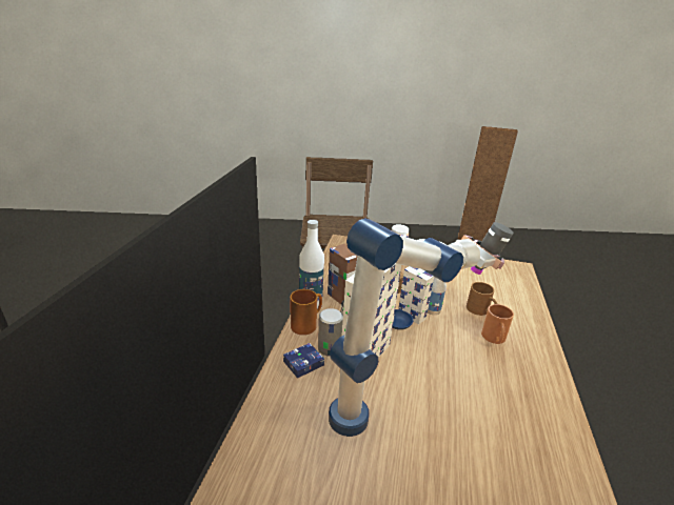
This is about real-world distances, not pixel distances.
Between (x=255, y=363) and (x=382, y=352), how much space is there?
1137 mm

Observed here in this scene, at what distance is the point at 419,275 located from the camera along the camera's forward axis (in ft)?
4.130

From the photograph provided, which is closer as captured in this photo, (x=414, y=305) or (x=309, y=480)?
(x=309, y=480)

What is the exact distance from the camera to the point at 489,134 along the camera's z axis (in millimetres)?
2642

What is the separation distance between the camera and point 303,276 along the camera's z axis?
1.288 m

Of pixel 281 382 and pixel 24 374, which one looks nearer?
pixel 24 374

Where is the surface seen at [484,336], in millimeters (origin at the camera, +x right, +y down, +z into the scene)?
(446, 253, 1271)

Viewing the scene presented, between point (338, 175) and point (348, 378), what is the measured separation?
6.345 feet

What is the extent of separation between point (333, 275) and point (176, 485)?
0.949 metres

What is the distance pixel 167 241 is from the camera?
3.986 feet

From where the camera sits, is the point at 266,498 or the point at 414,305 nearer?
the point at 266,498

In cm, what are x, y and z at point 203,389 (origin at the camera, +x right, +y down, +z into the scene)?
(-50.6, 52.2, 160.1)

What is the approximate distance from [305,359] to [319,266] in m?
0.286

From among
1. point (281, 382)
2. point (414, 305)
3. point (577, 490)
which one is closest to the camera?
point (577, 490)

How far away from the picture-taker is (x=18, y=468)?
82.7 centimetres

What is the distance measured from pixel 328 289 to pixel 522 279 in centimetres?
74.6

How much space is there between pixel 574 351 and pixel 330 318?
76.86 inches

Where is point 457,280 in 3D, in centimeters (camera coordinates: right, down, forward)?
(44.5, 10.3, 155.5)

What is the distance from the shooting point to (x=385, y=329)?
115.6cm

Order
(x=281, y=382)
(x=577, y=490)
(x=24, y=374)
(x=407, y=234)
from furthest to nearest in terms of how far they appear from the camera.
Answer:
(x=407, y=234)
(x=281, y=382)
(x=577, y=490)
(x=24, y=374)

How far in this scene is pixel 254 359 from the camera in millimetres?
2128

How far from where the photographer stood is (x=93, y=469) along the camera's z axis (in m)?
1.046

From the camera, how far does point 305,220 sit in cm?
273.2
